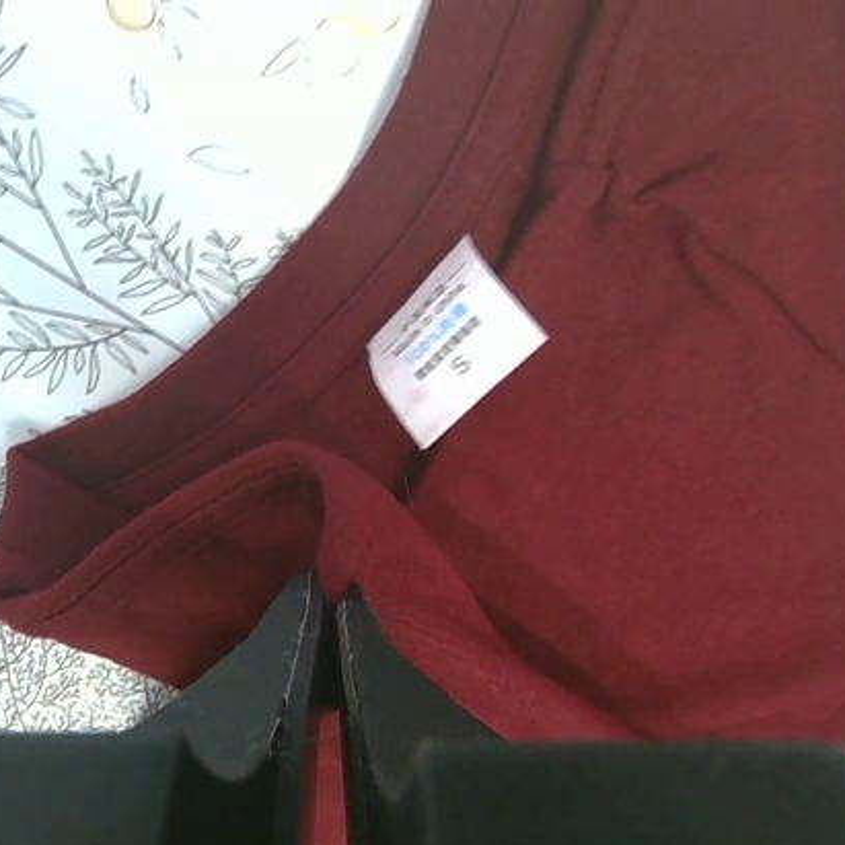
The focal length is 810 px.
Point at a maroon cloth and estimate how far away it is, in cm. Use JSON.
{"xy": [720, 519], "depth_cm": 20.3}
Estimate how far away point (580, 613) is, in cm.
20.9
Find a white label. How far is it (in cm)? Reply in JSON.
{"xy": [459, 334], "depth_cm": 14.9}
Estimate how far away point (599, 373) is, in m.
0.18
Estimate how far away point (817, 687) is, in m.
0.23
